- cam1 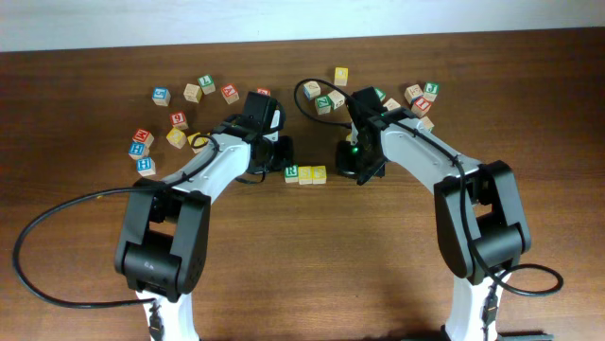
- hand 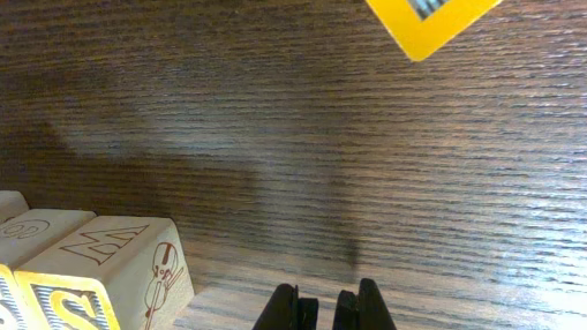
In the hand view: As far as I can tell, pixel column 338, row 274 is 11 cm from the camera.
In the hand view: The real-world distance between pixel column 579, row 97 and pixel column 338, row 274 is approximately 7 cm.
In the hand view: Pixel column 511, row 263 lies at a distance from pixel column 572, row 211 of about 2 cm.
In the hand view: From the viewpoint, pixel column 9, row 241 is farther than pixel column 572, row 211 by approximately 3 cm.
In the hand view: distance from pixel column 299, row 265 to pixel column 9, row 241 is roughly 9 cm
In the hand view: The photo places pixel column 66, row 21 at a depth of 10 cm.
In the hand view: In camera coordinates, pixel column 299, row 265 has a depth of 11 cm.
